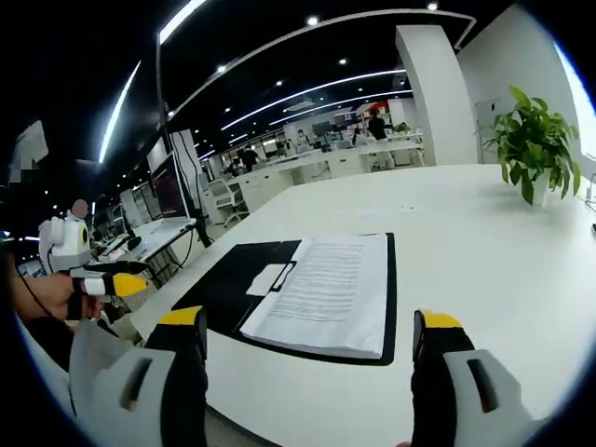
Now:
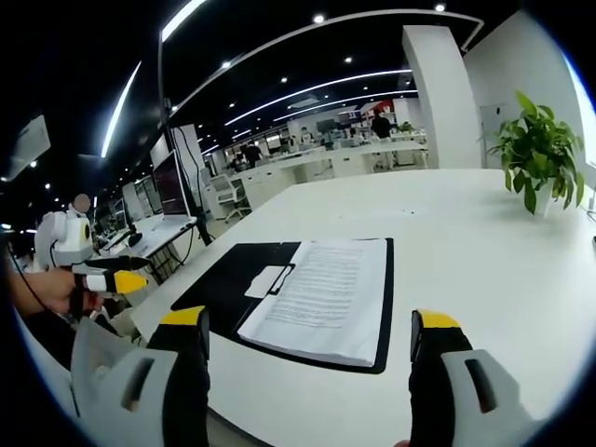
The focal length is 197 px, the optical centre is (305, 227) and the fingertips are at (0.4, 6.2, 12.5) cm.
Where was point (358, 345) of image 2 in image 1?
[364, 338]
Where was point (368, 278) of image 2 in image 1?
[370, 272]
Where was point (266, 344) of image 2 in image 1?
[270, 340]
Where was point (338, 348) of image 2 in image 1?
[344, 341]
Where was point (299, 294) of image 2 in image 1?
[301, 290]
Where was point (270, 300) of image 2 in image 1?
[272, 297]
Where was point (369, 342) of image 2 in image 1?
[375, 334]
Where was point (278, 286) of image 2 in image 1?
[280, 283]
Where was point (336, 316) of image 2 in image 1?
[340, 309]
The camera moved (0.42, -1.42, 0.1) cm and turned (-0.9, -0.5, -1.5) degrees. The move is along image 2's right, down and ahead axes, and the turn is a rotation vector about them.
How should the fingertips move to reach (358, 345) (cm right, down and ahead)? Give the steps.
In image 1: (364, 338)
Lens distortion: too large to triangulate
Estimated depth ≈ 21.2 cm
Right of the camera ≈ 6.7 cm
Down from the camera ≈ 15.0 cm
From the fingertips = (right, down, depth) − fingertips = (6.7, 15.0, 21.2) − (0.4, 6.2, 12.5) = (6.3, 8.8, 8.7) cm
Between the fingers? no
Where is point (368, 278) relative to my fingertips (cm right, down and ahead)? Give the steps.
In image 1: (370, 272)
Lens distortion: small
Without the rotation = (370, 272) rotated by (0.9, 0.5, 1.5) degrees = (371, 271)
Shift in y = 271 − 278 = -7 px, too small to triangulate
Estimated depth ≈ 33.1 cm
Right of the camera ≈ 11.1 cm
Down from the camera ≈ 9.1 cm
From the fingertips = (right, down, depth) − fingertips = (11.1, 9.1, 33.1) − (0.4, 6.2, 12.5) = (10.7, 2.9, 20.6) cm
Between the fingers? no
